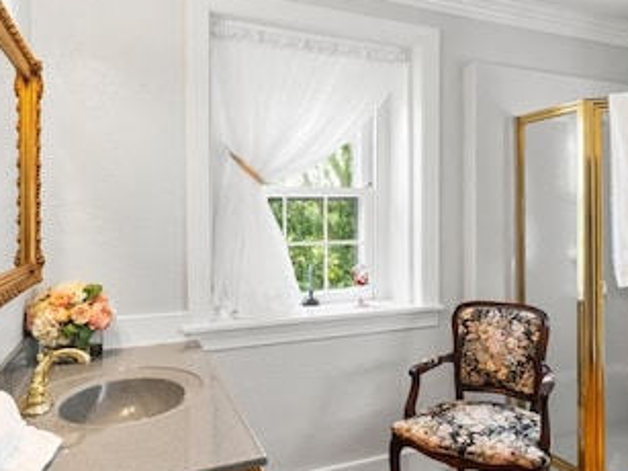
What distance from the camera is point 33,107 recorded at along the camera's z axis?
1.95 m

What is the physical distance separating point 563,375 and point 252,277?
4.91 feet

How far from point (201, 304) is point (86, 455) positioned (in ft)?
3.82

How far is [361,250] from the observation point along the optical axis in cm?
284

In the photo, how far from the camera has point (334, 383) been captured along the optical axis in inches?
101

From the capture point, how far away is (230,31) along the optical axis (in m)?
2.49

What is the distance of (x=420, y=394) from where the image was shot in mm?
2671

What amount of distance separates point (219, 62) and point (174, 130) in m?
0.37

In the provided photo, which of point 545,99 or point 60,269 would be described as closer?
point 60,269

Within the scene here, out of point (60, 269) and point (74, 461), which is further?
point (60, 269)

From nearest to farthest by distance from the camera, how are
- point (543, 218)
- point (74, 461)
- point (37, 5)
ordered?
point (74, 461), point (37, 5), point (543, 218)

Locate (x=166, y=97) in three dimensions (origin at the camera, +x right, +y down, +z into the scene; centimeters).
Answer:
(-54, -53, 236)

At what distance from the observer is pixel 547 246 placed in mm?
2603

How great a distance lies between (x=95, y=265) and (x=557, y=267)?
1951 mm

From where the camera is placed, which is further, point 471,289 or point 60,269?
point 471,289

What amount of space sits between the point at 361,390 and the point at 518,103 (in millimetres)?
1605

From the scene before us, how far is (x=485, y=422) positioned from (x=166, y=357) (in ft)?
3.98

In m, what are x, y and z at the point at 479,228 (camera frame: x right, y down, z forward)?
(0.82, -0.03, 2.72)

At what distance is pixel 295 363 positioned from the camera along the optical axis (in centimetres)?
252

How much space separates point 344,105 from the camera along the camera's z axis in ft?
8.66

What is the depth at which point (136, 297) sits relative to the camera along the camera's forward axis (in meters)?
2.33

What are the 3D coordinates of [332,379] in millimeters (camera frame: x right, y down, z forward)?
(98, 643, 2565)

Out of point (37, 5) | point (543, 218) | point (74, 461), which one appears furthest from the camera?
point (543, 218)
